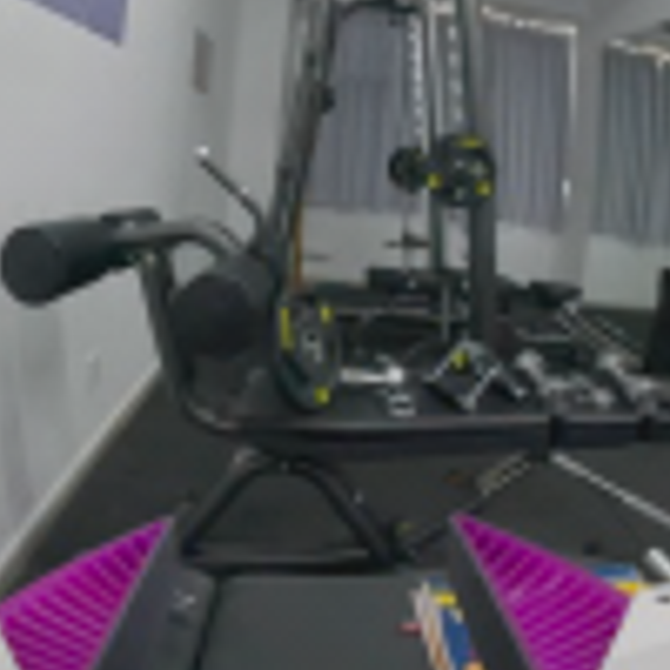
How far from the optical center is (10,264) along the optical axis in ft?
3.011

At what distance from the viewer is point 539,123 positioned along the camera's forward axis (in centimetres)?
471.9

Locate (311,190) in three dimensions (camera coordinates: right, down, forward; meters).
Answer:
(-0.195, -1.219, 4.878)

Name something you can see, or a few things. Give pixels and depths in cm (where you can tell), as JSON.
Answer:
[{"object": "cable machine", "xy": [452, 97]}, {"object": "small orange-and-blue label", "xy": [445, 633], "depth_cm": 68.1}, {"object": "black padded bar", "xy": [90, 251], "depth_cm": 102.9}]

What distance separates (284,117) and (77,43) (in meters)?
2.861

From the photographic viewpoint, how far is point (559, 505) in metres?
1.973

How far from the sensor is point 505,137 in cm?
476.0

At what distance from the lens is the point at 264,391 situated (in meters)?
1.296

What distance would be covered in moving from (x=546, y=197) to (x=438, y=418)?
14.087 ft

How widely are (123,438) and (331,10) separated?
199.3cm

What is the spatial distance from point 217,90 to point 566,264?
334.2 cm

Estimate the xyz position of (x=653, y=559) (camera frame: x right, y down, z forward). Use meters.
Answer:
(0.571, 0.408, 0.882)

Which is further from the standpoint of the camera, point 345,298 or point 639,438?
point 345,298

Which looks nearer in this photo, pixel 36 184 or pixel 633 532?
pixel 36 184

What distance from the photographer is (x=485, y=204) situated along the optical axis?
2473 mm

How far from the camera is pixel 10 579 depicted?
1.278 m

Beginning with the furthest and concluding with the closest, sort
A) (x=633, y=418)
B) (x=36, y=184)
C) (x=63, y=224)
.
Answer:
(x=36, y=184) > (x=633, y=418) > (x=63, y=224)

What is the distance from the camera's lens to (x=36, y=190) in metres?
1.366
